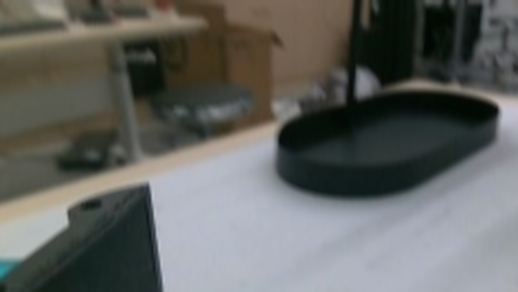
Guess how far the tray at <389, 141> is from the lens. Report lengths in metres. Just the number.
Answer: 0.51
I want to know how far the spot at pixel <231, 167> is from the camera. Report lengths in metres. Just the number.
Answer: 0.47
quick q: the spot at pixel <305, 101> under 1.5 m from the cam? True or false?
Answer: false
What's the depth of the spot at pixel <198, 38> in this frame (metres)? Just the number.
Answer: 2.26
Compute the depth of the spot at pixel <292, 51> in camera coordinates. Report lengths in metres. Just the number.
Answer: 3.03
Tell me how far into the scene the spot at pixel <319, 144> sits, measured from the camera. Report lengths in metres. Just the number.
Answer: 0.51
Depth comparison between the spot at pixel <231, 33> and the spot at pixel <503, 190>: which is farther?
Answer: spot at pixel <231, 33>
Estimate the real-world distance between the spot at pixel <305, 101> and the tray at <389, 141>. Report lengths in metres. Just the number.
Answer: 2.27
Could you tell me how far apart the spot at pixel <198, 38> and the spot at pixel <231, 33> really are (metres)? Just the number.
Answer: 0.17
